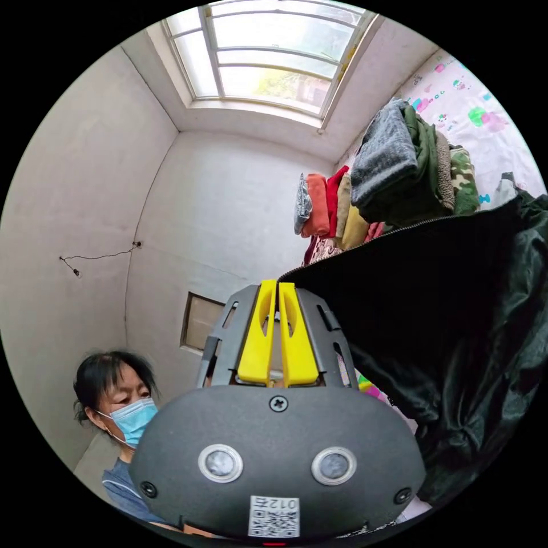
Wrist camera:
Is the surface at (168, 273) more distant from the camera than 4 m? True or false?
false
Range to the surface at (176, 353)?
2.23 m
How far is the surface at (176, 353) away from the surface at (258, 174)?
3.15 m
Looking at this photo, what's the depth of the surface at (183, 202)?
2.02 m
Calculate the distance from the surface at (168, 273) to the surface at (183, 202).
1.10 m
